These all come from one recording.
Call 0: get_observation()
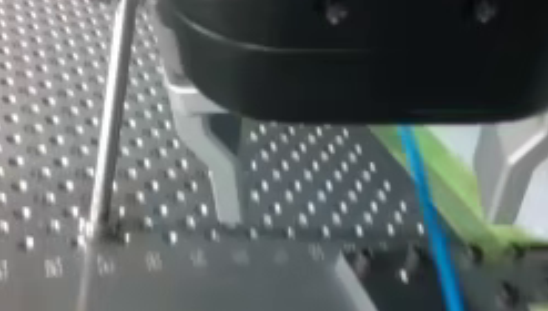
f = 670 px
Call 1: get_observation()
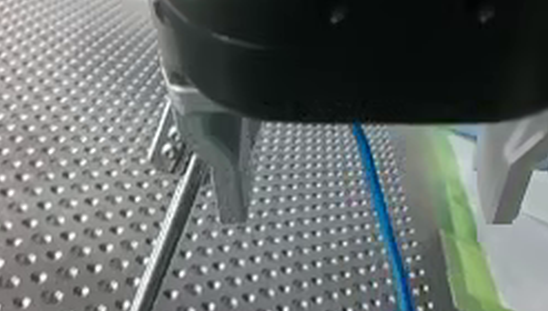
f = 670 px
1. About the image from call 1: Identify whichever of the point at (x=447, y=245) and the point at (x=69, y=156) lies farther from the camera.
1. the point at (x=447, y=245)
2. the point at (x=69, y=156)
1
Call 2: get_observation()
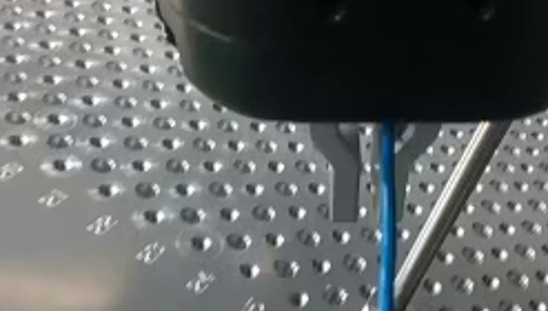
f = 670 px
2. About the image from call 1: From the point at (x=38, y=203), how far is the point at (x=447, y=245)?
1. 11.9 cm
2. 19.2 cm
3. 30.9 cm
3
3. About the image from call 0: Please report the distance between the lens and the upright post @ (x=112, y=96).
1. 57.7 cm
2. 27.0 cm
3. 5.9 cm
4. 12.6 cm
2
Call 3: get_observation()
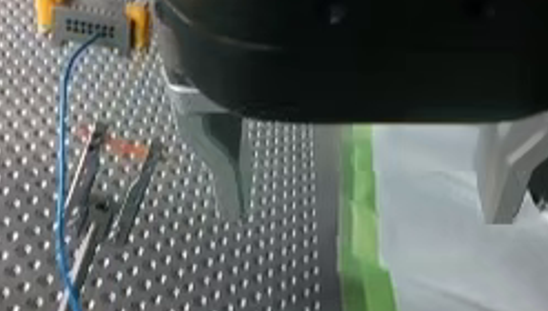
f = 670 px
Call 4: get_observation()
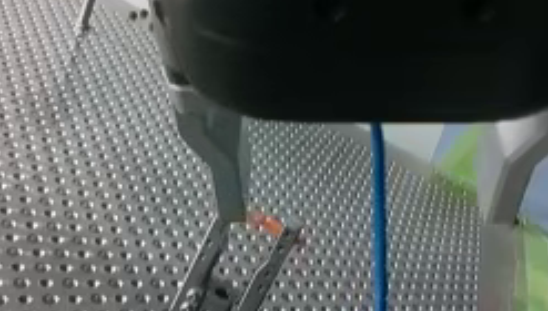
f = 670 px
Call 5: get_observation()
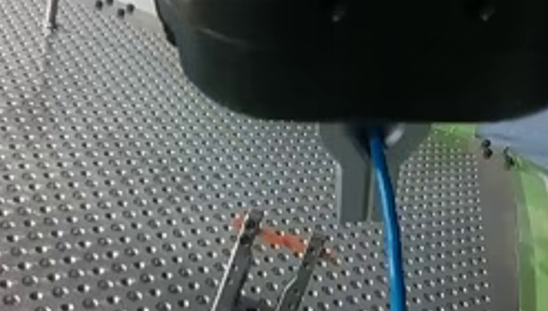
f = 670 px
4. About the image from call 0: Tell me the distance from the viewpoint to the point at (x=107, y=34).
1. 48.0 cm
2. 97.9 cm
1
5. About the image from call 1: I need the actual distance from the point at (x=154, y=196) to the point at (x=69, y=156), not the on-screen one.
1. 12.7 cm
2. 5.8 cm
2
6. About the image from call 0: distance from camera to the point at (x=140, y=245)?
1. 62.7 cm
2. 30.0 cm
2
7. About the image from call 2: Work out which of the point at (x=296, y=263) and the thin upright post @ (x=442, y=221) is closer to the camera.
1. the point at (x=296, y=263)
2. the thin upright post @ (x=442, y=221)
2
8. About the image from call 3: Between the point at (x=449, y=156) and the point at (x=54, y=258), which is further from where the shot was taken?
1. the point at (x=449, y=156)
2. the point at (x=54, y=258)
1
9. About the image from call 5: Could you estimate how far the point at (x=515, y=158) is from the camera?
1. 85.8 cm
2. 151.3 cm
1
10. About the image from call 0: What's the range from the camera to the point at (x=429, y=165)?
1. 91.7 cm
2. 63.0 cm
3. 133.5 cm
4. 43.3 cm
4
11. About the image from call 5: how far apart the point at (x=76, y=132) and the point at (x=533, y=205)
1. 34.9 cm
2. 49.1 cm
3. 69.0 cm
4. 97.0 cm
2
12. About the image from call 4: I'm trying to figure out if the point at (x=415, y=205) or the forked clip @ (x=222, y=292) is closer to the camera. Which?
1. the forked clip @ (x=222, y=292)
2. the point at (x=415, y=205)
1
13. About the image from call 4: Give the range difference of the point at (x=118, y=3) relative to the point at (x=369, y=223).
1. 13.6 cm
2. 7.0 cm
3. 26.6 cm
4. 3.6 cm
3
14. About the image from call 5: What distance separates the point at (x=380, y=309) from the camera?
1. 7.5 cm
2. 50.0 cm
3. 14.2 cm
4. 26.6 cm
2
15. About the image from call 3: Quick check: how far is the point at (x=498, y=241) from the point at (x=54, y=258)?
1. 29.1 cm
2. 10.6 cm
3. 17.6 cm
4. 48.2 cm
4
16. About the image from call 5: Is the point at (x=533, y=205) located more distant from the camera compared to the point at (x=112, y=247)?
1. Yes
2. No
1
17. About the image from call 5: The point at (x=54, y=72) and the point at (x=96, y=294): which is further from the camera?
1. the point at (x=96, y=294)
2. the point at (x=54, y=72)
2
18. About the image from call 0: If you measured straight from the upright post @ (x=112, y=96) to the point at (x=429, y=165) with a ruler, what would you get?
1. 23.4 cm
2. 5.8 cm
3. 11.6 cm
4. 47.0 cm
1
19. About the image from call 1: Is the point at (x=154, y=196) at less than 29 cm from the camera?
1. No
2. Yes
1
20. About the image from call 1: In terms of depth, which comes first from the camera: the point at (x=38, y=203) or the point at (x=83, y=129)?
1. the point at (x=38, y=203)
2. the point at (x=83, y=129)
1
